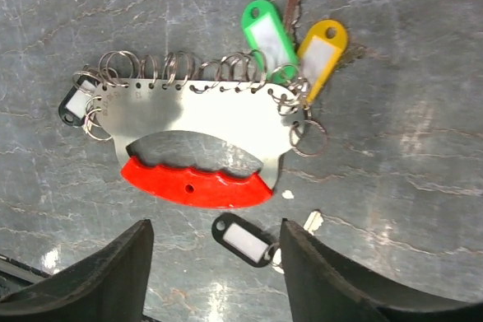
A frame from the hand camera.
If a hand at the photo's centre reaches for the yellow-tagged key @ (325, 44), does it go right or left?
right
Suppose the gripper grabbed at its current spot and missed the yellow-tagged key @ (325, 44); from the camera's view, was the yellow-tagged key @ (325, 44) to the left or right of the miss?
right
